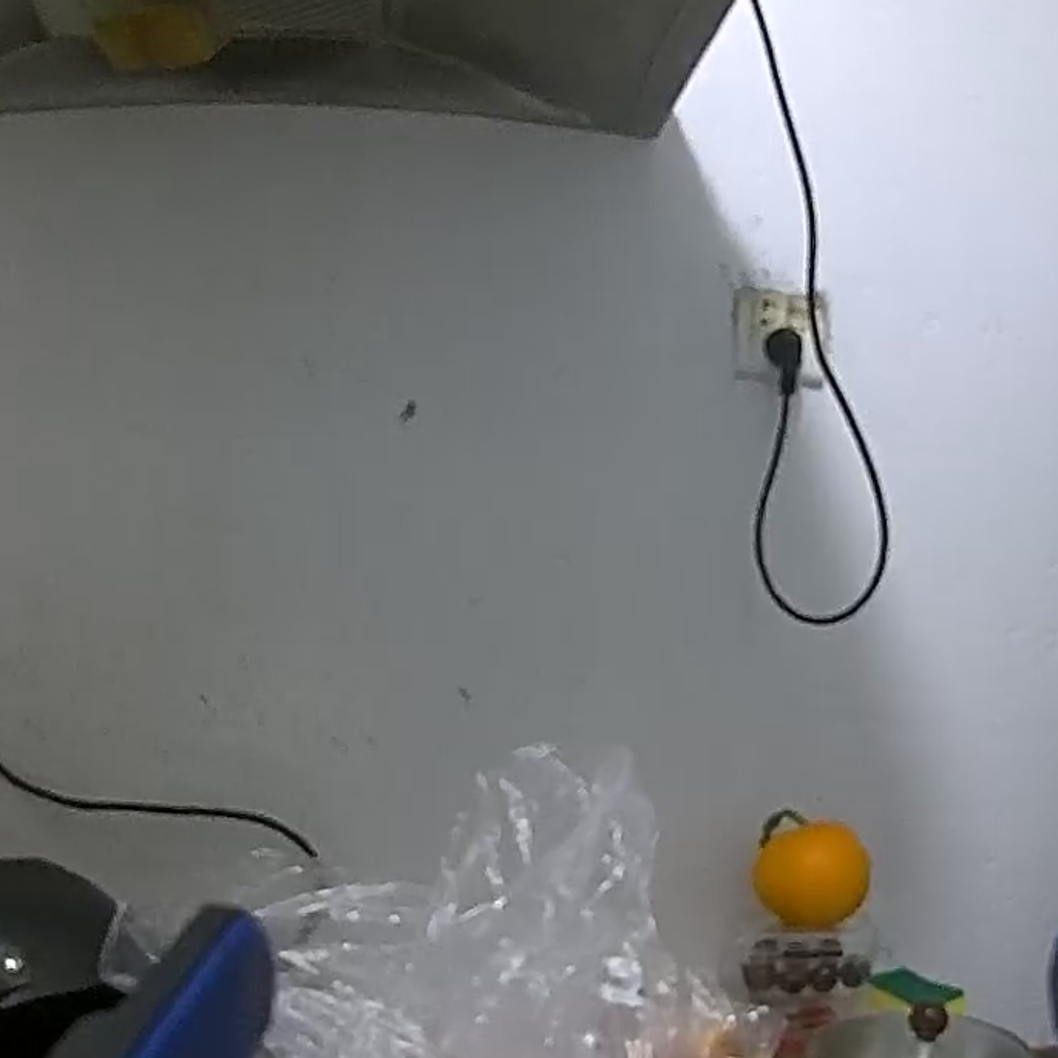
Is the width of the large orange located at (810, 865) under 20 cm?
Answer:
yes
Horizontal centring check: should the large orange located at (810, 865) move left or right, with the camera held still?
Answer:
left
